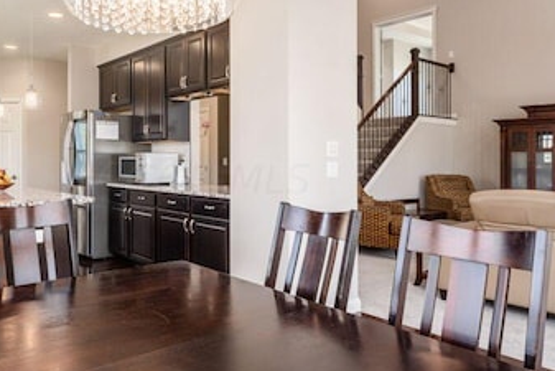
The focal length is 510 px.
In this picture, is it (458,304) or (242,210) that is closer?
(458,304)

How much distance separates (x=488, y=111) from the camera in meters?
8.88

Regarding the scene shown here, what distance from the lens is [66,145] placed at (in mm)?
5811

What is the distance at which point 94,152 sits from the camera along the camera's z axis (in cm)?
555

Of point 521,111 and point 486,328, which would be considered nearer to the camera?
point 486,328

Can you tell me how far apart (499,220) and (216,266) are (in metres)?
2.11

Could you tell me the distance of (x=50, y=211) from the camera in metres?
1.91

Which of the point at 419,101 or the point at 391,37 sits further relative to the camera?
the point at 391,37

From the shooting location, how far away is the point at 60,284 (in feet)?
5.63

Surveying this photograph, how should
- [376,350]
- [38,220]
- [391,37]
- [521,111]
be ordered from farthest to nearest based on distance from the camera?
[391,37] > [521,111] > [38,220] > [376,350]

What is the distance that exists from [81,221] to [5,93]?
290 centimetres

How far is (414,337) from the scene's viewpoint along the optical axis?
1.40 meters

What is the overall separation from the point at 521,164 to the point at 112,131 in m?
6.01

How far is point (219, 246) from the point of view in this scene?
4.05 meters

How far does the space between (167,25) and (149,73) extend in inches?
150

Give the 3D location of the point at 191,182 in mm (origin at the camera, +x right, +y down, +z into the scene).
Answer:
(-988, -40, 5639)

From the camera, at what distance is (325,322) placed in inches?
58.4

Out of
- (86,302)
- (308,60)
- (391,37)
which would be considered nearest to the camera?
(86,302)

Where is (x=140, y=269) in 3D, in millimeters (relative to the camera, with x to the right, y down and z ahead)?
(-551, 334, 1967)

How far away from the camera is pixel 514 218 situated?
152 inches

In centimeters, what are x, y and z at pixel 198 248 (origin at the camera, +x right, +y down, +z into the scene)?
(-69, 53, 428)

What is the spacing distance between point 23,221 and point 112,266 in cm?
364

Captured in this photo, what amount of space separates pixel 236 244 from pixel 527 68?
260 inches
